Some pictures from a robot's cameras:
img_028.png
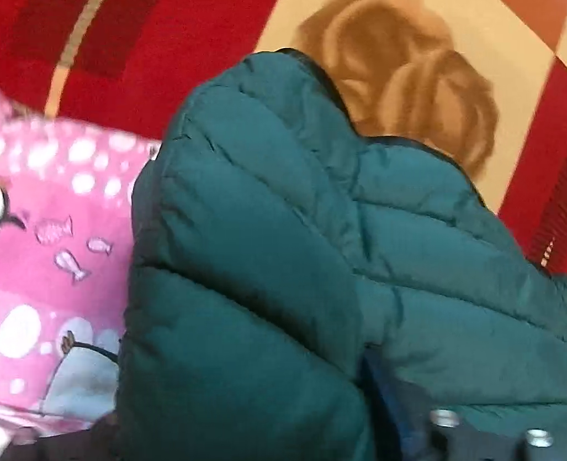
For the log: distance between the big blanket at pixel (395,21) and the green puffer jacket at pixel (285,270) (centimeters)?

23.7 cm

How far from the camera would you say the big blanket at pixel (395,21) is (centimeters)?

22.3 cm

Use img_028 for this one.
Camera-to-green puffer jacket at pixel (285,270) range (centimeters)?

9.5 cm

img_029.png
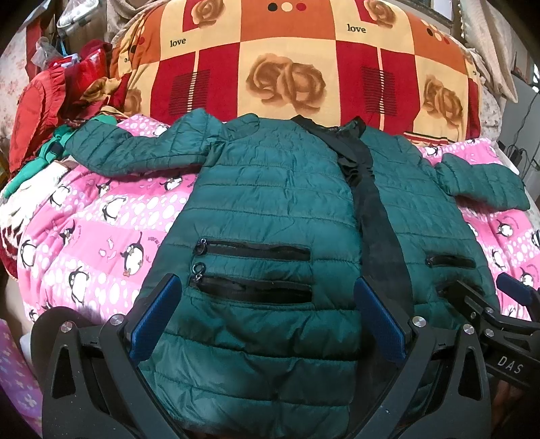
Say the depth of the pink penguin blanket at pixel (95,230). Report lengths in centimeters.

24.6 cm

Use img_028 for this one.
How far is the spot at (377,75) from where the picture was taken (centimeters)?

23.6 cm

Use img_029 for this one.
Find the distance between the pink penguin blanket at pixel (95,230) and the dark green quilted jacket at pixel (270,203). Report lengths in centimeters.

27.7 cm

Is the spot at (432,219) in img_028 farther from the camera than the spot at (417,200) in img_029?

No

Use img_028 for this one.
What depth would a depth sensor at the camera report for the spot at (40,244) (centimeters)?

13.7 cm

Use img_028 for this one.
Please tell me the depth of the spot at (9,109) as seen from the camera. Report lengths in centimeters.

18.0 cm

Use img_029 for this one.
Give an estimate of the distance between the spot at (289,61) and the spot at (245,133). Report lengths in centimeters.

27.0 cm

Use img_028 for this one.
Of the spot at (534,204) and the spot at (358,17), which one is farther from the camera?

The spot at (534,204)

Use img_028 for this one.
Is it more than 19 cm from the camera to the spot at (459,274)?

No

